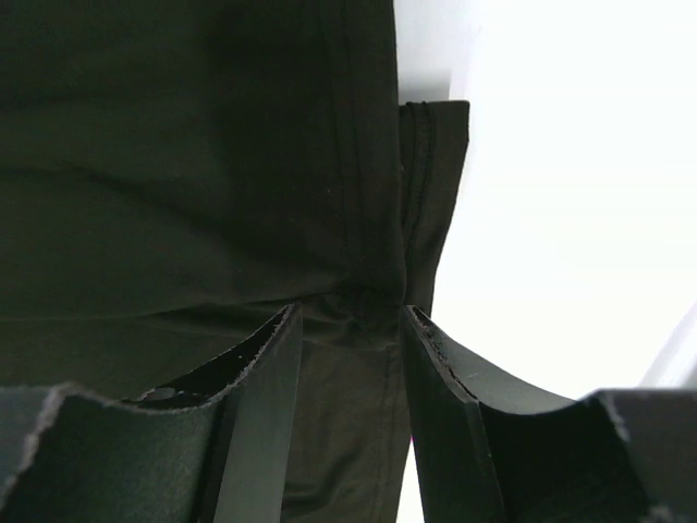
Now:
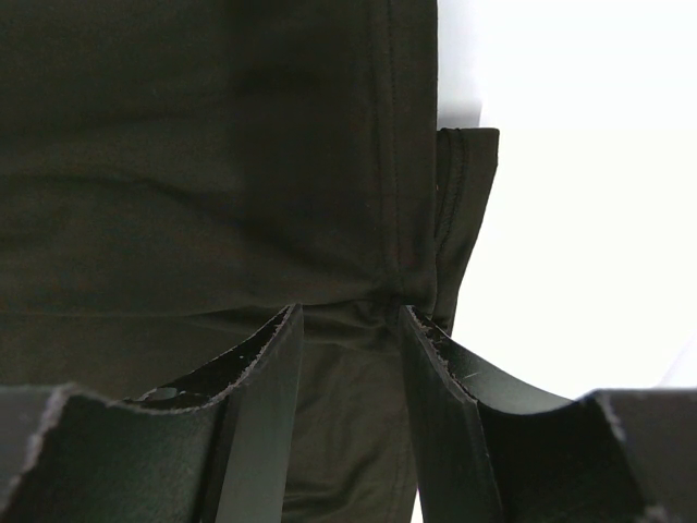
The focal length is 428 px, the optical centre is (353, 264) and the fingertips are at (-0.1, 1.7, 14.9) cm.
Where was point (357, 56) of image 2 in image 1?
[307, 21]
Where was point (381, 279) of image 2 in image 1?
[347, 270]
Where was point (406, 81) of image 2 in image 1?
[362, 49]
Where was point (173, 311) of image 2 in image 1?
[124, 310]
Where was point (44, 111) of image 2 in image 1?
out of view
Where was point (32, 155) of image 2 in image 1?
out of view
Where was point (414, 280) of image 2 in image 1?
[382, 270]
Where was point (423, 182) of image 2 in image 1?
[386, 163]
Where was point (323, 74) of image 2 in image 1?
[271, 42]
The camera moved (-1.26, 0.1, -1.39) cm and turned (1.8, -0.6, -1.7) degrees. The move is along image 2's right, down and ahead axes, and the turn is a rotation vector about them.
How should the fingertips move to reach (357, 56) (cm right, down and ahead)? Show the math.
Same point in image 1: (307, 21)
Lens distortion: small
With the camera's turn undone = (307, 21) rotated by (-1.8, 0.6, 1.7) degrees = (319, 38)
Parallax in x = 319 - 357 = -38 px
Pixels from centre = 319 - 353 = -34 px
Depth = (focal length * move right - pixels from centre * move ahead) / parallax = (428 * (-1.26) - (-34) * (-1.39)) / (-38) = (-539.28 - 47.26) / (-38) = -586.54 / (-38) = 15.4 cm
Right of the camera = (x - centre x) * depth / focal length = (357 - 353) * 15.4 / 428 = 0.1 cm
Down from the camera = (y - centre y) * depth / focal length = (56 - 264) * 15.4 / 428 = -7.5 cm
From the fingertips = (right, down, depth) - fingertips = (0.1, -7.5, 15.4) - (-0.1, 1.7, 14.9) = (0.2, -9.2, 0.5) cm
Is that point where the fingertips would close? no
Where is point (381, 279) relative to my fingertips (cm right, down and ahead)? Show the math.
Same point in image 1: (347, 270)
Lens distortion: small
With the camera's turn undone = (347, 270) rotated by (-1.8, 0.6, 1.7) degrees = (351, 283)
Parallax in x = 351 - 381 = -30 px
Pixels from centre = 351 - 353 = -2 px
Depth = (focal length * move right - pixels from centre * move ahead) / parallax = (428 * (-1.26) - (-2) * (-1.39)) / (-30) = (-539.28 - 2.78) / (-30) = -542.06 / (-30) = 18.1 cm
Right of the camera = (x - centre x) * depth / focal length = (381 - 353) * 18.1 / 428 = 1.2 cm
Down from the camera = (y - centre y) * depth / focal length = (279 - 264) * 18.1 / 428 = 0.6 cm
From the fingertips = (right, down, depth) - fingertips = (1.2, 0.6, 18.1) - (-0.1, 1.7, 14.9) = (1.3, -1.1, 3.2) cm
Is that point where the fingertips would close? no
